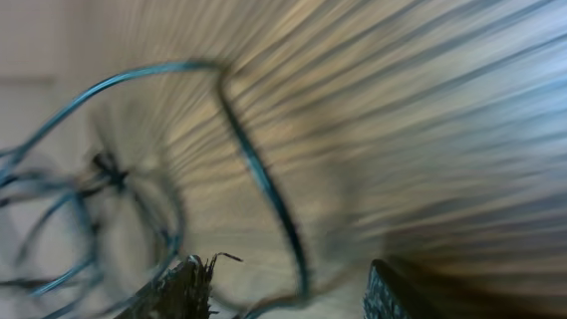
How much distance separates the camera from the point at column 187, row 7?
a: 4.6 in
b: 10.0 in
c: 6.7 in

c

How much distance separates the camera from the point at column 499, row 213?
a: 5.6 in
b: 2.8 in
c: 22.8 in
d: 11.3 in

b

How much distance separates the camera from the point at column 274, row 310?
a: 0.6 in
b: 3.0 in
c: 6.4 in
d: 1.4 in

c

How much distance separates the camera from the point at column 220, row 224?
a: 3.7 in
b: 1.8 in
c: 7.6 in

c

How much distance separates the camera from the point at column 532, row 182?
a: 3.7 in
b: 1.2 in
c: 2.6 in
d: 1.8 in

c

